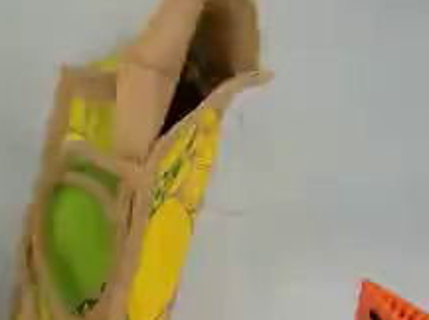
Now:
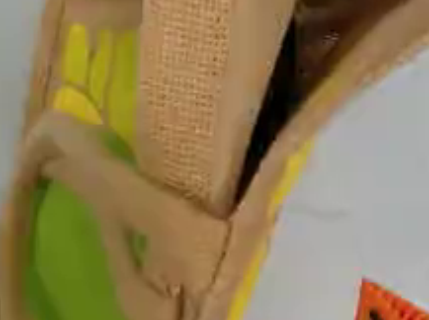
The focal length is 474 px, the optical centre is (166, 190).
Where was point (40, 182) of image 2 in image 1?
[55, 188]
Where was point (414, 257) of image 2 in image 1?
[290, 237]
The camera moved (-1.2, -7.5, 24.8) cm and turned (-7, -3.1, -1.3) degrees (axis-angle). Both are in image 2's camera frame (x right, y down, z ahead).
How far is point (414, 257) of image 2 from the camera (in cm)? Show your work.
In image 1: (290, 237)
Lens distortion: small
Without the rotation = (290, 237) rotated by (7, 3.1, 1.3) degrees = (317, 182)
Parallax in x = 317 - 414 = -97 px
Pixels from centre = 317 - 166 = 151 px
Depth = (focal length * move right - pixels from centre * move ahead) / parallax = (474 * (-1.2) - 151 * 24.8) / (-97) = (-568.8 - 3744.8) / (-97) = -4313.6 / (-97) = 44.5 cm
